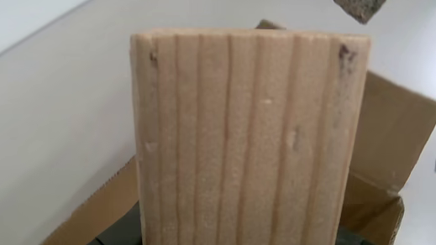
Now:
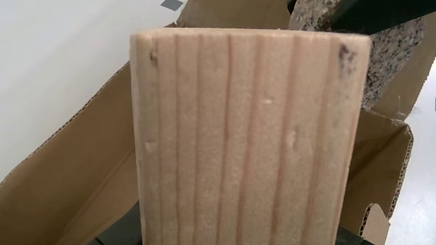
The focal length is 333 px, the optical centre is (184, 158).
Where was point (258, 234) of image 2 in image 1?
moved
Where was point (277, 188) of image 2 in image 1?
moved
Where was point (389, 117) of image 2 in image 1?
[385, 188]
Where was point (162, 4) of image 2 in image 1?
hidden
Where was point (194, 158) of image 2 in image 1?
moved
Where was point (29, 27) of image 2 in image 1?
[73, 68]
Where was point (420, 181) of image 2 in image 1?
[416, 238]
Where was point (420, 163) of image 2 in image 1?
[417, 220]
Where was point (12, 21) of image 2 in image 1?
[57, 61]
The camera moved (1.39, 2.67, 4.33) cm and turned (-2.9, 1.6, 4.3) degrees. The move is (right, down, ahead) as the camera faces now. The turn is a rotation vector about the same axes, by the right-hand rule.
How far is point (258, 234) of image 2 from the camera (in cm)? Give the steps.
Match in image 1: it moved, so can't triangulate
Estimated depth ≈ 6.6 cm
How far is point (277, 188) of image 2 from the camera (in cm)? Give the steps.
Match in image 1: it moved, so can't triangulate
Estimated depth ≈ 6.3 cm
